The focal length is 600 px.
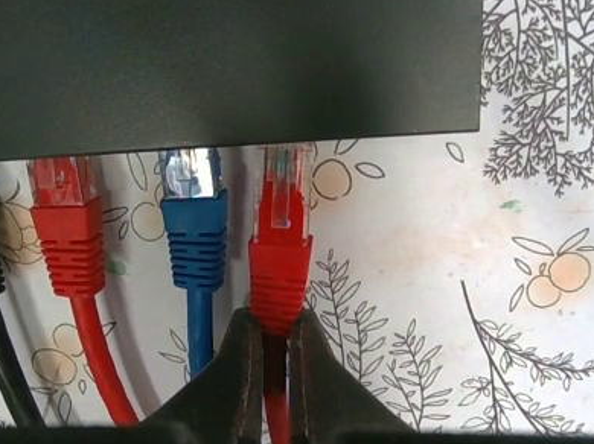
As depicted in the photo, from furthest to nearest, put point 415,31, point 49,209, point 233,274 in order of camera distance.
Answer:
point 233,274 → point 49,209 → point 415,31

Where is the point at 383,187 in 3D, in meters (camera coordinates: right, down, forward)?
(0.020, -0.008, 0.140)

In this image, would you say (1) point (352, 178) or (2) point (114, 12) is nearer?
(2) point (114, 12)

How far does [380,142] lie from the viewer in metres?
0.137

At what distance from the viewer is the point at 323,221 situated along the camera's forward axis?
14.3 cm

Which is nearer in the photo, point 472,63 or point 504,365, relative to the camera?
point 472,63

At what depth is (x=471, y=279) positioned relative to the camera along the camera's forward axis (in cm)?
14.5

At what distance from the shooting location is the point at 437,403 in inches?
6.15

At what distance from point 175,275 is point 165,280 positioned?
0.057ft

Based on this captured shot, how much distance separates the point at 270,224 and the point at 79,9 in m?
0.054

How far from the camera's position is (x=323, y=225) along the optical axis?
144mm

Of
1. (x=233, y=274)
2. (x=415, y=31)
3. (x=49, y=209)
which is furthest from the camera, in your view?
(x=233, y=274)

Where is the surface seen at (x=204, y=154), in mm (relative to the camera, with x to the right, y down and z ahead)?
(-19, -14, 123)

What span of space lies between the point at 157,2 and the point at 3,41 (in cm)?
3.0

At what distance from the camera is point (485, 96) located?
5.22 inches

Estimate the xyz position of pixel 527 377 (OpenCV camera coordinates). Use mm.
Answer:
(59, 40, 152)

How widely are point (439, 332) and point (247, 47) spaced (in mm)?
85

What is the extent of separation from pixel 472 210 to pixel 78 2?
0.309 ft

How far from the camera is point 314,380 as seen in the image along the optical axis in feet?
0.312

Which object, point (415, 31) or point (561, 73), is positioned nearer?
point (415, 31)

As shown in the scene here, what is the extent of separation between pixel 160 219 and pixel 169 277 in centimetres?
1.5

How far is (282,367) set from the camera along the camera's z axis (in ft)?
0.332

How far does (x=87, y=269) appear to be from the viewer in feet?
0.439
